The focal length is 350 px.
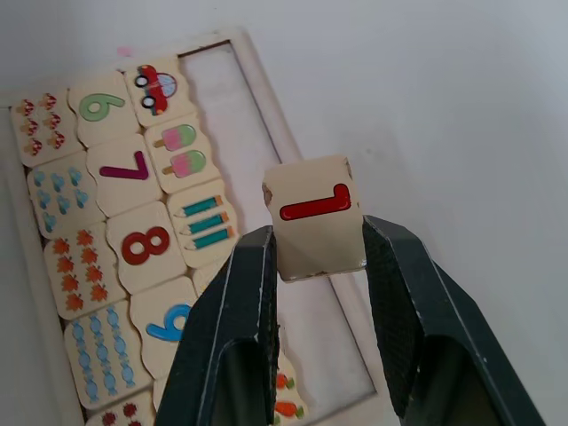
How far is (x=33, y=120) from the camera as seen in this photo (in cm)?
16.3

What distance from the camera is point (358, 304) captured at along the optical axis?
151 millimetres

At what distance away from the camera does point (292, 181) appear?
0.100 m

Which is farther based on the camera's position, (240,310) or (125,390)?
(125,390)

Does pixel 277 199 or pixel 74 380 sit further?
pixel 74 380

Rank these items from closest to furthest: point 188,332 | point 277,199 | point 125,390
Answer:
point 188,332
point 277,199
point 125,390

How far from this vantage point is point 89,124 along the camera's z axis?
163 mm

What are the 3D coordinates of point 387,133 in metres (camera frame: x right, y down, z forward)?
(0.051, -0.039, 0.169)

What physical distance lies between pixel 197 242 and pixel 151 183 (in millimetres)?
35

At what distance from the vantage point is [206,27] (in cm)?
18.0

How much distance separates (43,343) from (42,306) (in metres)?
0.015

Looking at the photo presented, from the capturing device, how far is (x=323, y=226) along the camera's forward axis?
0.313ft

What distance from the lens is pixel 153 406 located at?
137mm

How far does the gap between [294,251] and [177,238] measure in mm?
75

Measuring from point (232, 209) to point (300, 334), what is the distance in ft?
0.201

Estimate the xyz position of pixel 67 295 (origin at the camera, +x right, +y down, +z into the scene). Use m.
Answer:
(-0.092, 0.035, 0.146)

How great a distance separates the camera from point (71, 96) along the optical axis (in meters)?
0.167

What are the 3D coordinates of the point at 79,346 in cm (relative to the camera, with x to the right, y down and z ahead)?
(-8.4, 5.5, 14.2)

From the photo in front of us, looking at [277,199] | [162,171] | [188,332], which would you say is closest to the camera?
[188,332]

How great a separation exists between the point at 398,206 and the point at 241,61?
0.105m

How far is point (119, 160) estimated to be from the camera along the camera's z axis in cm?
15.9

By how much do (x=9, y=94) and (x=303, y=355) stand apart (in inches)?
7.38
